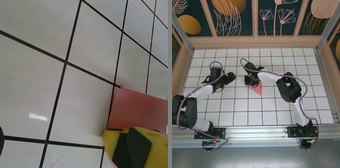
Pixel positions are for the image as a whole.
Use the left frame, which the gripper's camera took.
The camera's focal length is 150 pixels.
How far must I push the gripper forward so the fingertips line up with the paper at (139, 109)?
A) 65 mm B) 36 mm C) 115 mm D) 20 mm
C) 115 mm
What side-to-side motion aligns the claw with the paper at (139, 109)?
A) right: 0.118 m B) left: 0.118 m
A) right: 0.118 m
